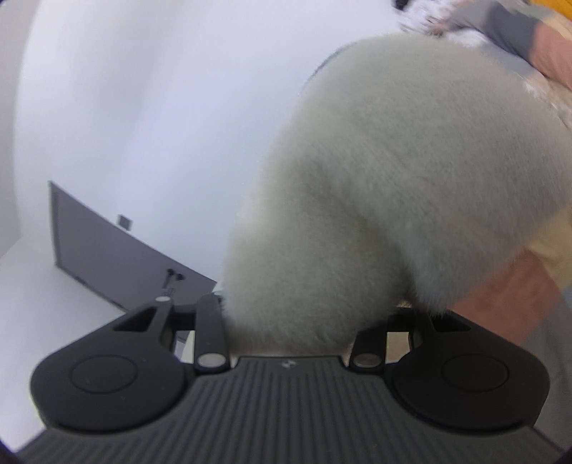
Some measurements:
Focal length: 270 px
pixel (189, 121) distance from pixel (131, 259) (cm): 107
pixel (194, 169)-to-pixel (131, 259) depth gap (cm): 35
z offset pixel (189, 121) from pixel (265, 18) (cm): 24
